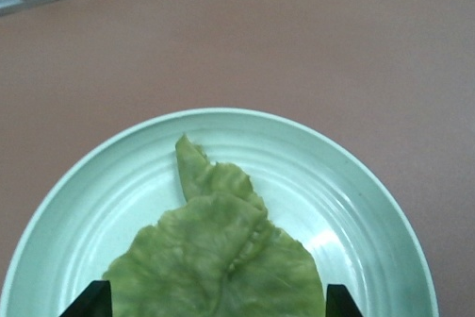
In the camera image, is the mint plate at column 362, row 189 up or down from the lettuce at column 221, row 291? Up.
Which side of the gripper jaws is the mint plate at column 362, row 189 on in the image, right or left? Right.
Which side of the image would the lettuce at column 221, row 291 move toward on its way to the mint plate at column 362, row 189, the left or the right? Right.
